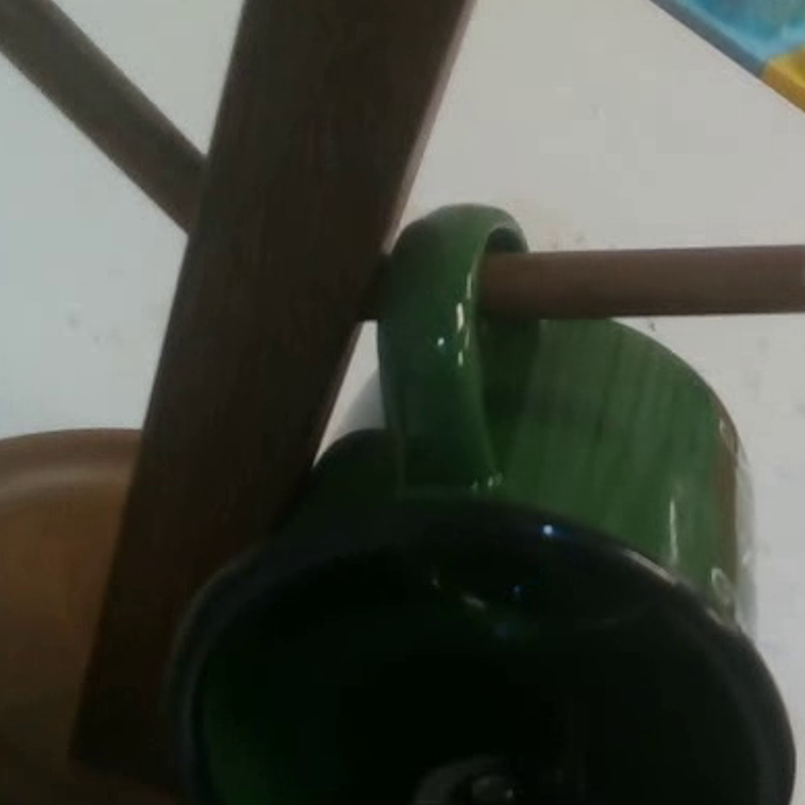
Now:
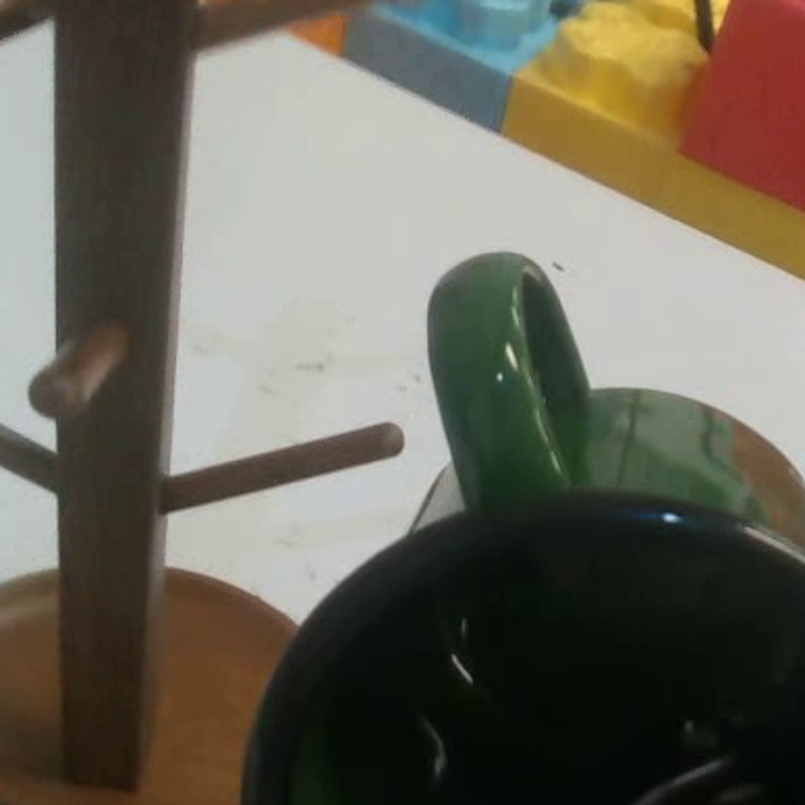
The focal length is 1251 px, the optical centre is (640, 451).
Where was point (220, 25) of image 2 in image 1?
out of view
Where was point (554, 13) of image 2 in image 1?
out of view
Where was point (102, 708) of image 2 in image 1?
[161, 643]
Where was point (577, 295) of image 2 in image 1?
out of view
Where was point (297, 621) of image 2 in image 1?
hidden
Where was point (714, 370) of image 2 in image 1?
out of view
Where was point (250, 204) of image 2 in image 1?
[477, 83]
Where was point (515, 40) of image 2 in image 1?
[775, 28]
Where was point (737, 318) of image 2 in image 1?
out of view
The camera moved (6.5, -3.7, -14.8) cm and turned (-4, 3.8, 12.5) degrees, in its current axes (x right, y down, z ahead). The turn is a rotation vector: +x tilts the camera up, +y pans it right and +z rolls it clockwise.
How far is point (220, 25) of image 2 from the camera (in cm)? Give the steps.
Same point in image 1: out of view, so can't triangulate
Depth by eye ≈ 23.6 cm
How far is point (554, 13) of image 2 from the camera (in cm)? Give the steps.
Same point in image 1: out of view, so can't triangulate
Depth by eye ≈ 109.7 cm
